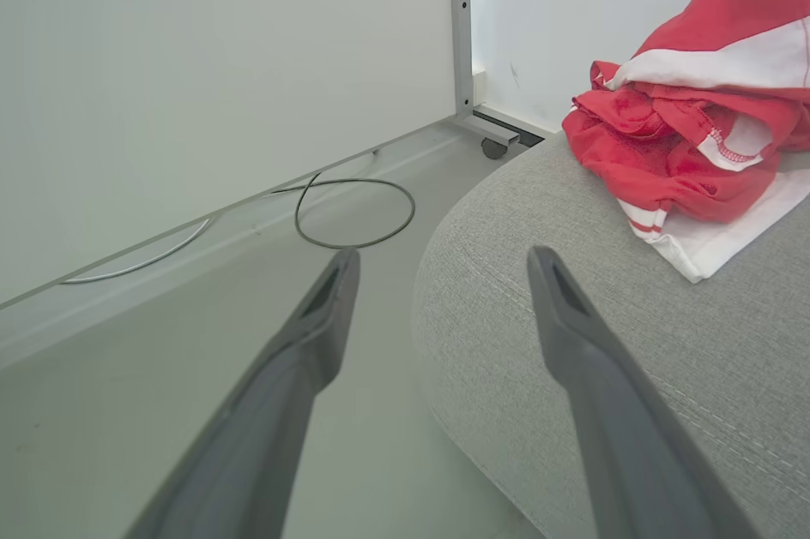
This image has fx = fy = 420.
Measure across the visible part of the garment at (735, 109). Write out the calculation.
True size ~ 16.8 cm
Opposite edges: (667, 21), (804, 197)
Apparent size = sqrt((804 - 667)**2 + (197 - 21)**2) = 223 px
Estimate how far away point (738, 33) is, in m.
0.274
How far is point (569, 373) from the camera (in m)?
0.081
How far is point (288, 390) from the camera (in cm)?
7.0
